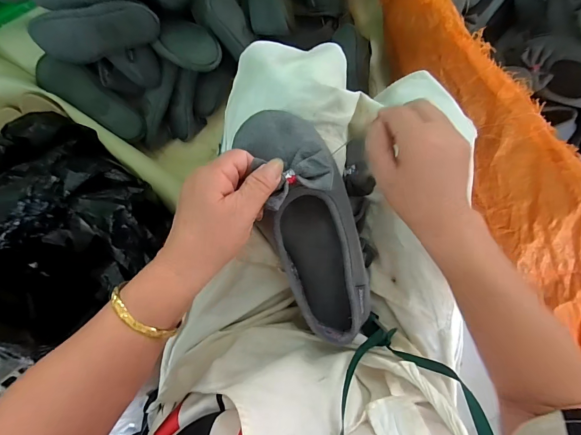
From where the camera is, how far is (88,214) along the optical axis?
21.07 inches

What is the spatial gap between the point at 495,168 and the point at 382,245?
11.55 inches

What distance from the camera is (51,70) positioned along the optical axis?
71.1 centimetres

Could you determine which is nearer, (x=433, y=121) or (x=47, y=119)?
(x=433, y=121)

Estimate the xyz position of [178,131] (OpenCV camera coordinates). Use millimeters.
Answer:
(-243, -187, 764)

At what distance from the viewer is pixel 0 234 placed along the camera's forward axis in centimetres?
51.0

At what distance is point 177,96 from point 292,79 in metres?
0.466

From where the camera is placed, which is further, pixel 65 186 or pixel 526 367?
pixel 65 186

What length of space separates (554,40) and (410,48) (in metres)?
0.250

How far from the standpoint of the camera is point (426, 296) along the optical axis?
15.11 inches

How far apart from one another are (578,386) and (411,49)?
53.8 centimetres

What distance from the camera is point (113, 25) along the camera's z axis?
0.614m

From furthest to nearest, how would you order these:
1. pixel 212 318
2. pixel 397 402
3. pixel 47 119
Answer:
pixel 47 119
pixel 212 318
pixel 397 402

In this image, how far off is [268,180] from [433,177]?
0.447 feet

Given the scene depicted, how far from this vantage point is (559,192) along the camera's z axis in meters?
0.474

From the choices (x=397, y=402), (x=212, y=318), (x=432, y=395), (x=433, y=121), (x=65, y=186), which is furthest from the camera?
(x=65, y=186)

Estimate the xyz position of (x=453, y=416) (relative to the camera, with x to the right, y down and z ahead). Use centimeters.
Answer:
(9.8, 11.9, 20.1)

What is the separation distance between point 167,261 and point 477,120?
0.537 m

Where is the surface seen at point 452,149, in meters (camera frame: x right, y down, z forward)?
(0.136, -0.057, 0.282)

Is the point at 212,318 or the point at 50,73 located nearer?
the point at 212,318

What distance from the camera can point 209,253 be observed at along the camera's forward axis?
0.850ft

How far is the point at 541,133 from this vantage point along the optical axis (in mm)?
469

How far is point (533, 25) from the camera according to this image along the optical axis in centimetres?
61.3
